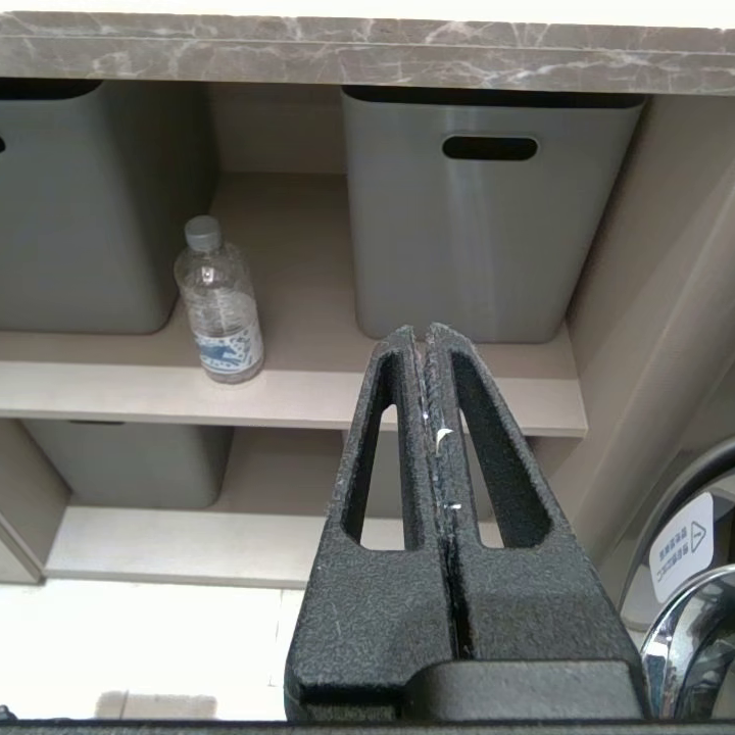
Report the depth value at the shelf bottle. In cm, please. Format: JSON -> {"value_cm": 65.0}
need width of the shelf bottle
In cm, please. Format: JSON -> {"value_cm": 7.0}
